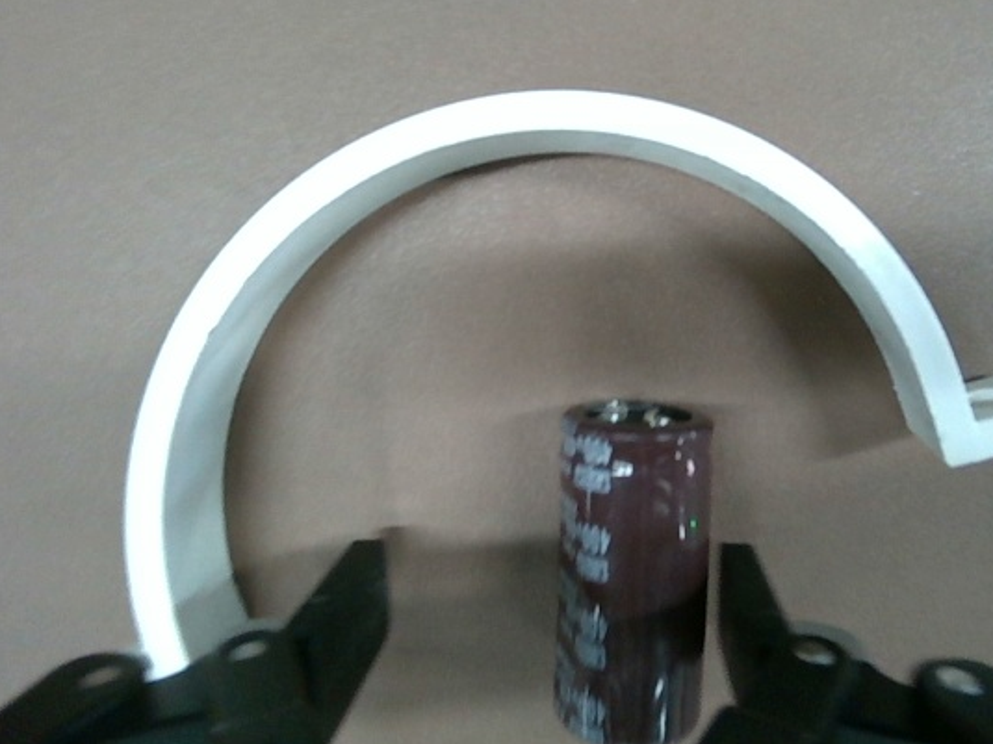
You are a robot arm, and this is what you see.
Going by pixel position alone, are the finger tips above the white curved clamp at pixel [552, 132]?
No.
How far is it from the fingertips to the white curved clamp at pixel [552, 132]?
10.3 cm from the fingertips.
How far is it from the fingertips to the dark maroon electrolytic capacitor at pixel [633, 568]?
4.6 cm from the fingertips.
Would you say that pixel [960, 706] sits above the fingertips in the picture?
No.
